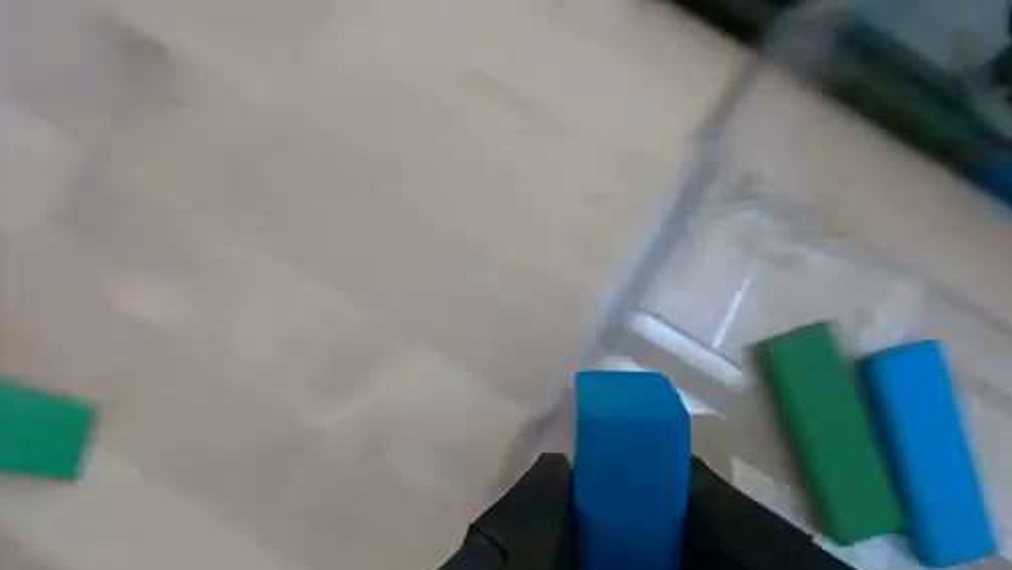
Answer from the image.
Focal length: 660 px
From end to end, how long is the blue block at column 907, row 372?
7.4 centimetres
Planning a pinch grasp on the blue block at column 907, row 372: how wide is it?
2.6 centimetres
